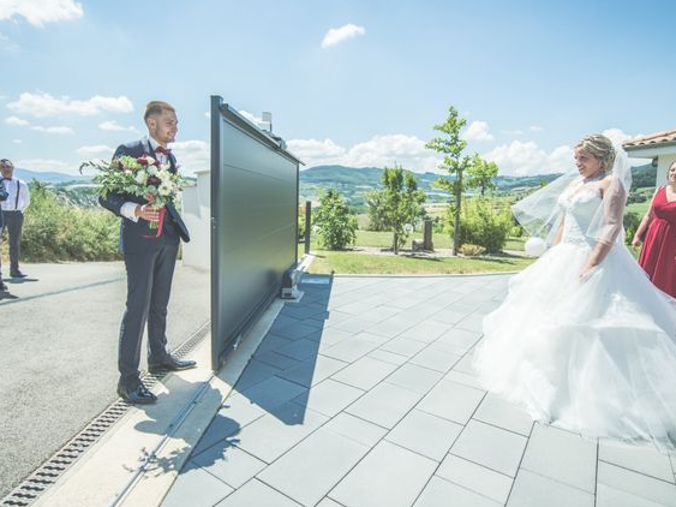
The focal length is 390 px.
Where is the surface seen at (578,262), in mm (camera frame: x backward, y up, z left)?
(-3367, -73, -2007)

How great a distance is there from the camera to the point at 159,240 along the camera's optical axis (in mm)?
2929

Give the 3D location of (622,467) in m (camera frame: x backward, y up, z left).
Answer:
(-2.47, -1.30, -1.72)

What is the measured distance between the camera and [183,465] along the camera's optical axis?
2.22 m

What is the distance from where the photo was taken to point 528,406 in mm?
3110

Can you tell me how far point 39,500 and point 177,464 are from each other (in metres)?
0.65

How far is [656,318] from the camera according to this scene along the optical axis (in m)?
3.08

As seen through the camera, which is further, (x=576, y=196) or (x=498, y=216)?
(x=498, y=216)

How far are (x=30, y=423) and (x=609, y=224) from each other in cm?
435

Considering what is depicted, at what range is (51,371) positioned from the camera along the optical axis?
322cm

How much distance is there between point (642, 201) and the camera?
393 inches

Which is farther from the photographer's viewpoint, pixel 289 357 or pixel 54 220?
pixel 54 220

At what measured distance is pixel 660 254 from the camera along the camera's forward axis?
169 inches

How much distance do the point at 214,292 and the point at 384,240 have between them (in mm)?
14819

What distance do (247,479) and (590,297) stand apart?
2800 millimetres

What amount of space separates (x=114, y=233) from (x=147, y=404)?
9.63m

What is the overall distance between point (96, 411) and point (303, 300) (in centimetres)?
367

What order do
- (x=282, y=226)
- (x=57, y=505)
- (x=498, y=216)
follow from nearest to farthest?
(x=57, y=505) → (x=282, y=226) → (x=498, y=216)

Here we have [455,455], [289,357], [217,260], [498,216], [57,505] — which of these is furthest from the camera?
[498,216]

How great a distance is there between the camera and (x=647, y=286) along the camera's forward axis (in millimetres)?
3158

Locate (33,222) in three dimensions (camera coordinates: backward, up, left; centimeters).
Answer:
(-938, 77, 769)

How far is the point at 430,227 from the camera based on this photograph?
13.9 meters
